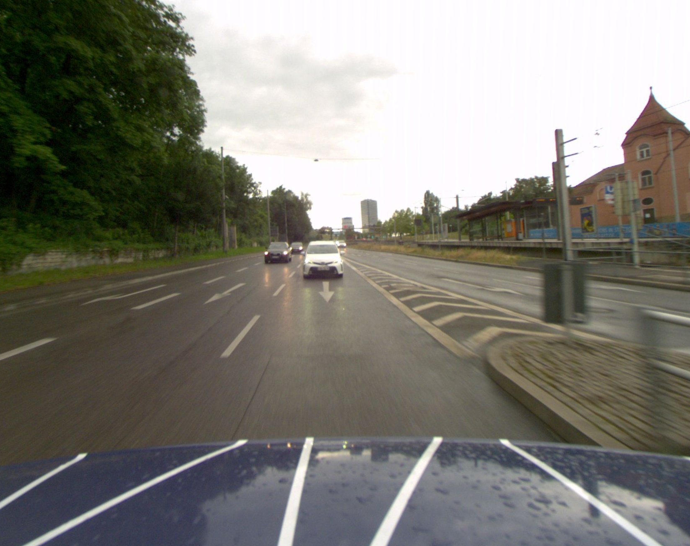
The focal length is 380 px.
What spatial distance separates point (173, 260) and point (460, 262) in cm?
2031

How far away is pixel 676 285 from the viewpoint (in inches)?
480

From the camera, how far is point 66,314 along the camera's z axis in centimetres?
912

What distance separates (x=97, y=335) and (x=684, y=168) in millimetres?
63091

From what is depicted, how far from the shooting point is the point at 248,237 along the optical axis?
60.1 m

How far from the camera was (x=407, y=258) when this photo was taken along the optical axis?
29732 mm

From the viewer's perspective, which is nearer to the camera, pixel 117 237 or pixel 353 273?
pixel 353 273

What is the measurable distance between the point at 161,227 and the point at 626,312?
3591 centimetres

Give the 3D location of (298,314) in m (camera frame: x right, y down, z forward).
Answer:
(-1.18, 0.96, 9.03)

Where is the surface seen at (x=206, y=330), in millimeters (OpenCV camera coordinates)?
(-2819, 1134, 7447)

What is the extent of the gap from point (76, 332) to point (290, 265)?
19196 mm

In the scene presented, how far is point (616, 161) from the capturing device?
66197 mm

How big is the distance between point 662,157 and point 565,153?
4359cm

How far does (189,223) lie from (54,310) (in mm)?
22823

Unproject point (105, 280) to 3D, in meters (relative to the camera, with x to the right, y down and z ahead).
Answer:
(-10.58, 0.35, 15.72)

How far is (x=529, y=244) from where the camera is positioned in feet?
97.3

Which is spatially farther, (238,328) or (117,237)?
(117,237)

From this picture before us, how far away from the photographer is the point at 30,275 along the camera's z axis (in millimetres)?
13996

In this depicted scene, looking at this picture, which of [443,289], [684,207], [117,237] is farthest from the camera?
[684,207]

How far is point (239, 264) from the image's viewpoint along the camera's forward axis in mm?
28401

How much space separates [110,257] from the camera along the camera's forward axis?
814 inches

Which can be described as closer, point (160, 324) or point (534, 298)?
point (160, 324)

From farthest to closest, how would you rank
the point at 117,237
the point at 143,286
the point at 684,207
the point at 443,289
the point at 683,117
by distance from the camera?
1. the point at 683,117
2. the point at 684,207
3. the point at 117,237
4. the point at 143,286
5. the point at 443,289
